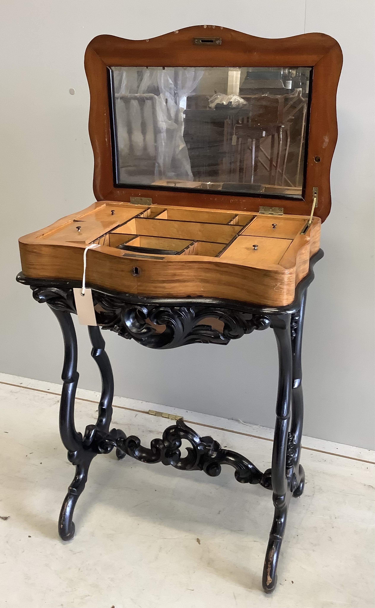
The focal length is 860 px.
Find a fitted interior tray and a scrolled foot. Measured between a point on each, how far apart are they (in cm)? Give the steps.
Fitted interior tray: pixel (177, 250), depth ≈ 164.5 cm
Scrolled foot: pixel (274, 549), depth ≈ 171.5 cm
Difference across the image ≈ 62.1 cm
Depth difference = 171.5 - 164.5 = 7.0 cm
Total distance = √(difference across the image² + depth difference²) = √(62.1² + 7.0²) = 62.5 cm
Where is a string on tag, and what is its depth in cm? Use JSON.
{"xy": [84, 265], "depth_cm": 154.8}
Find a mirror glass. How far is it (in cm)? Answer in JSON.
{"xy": [211, 128], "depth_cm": 175.0}
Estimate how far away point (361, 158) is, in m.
1.845
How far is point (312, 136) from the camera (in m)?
1.654
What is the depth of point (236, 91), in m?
1.701
